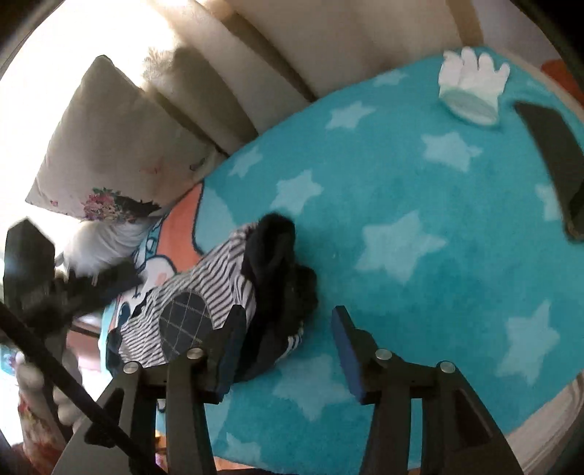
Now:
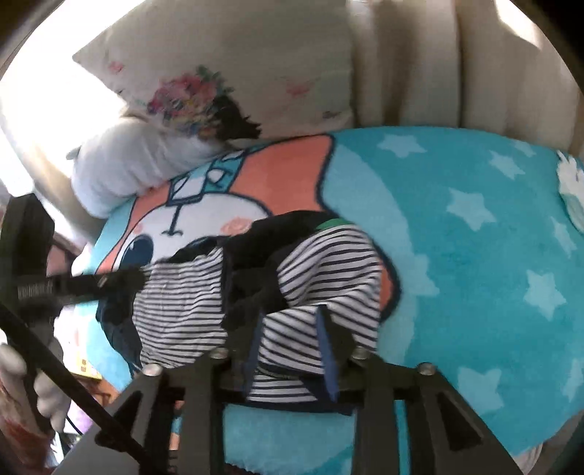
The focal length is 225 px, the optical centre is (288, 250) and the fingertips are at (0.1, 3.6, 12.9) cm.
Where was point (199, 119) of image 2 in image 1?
[117, 214]
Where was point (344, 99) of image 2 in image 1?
[197, 149]
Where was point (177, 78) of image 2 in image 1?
[88, 199]
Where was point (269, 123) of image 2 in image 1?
[157, 196]
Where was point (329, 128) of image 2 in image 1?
[203, 173]
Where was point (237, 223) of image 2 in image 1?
[160, 277]
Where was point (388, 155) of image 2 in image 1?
[235, 178]
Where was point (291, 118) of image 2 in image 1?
[170, 183]
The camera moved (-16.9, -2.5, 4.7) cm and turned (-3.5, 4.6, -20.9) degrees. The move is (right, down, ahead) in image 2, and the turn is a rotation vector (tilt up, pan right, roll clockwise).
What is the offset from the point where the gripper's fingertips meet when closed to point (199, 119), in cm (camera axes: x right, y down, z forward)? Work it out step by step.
Same point in image 1: (117, 214)
Lens distortion: too large to triangulate
Depth ≈ 23.6 cm
Right of the camera ≈ -11.4 cm
Down from the camera ≈ -16.8 cm
From the fingertips = (right, down, depth) − fingertips = (-11.4, -16.8, 23.6) − (0.1, 3.6, 12.9) = (-11.5, -20.4, 10.7) cm
Between the fingers? no
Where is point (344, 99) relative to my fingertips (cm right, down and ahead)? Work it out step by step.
Same point in image 1: (197, 149)
Lens distortion: too large to triangulate
Depth ≈ 23.6 cm
Right of the camera ≈ 7.2 cm
Down from the camera ≈ -19.5 cm
From the fingertips = (right, down, depth) − fingertips = (7.2, -19.5, 23.6) − (0.1, 3.6, 12.9) = (7.1, -23.1, 10.7) cm
Between the fingers? no
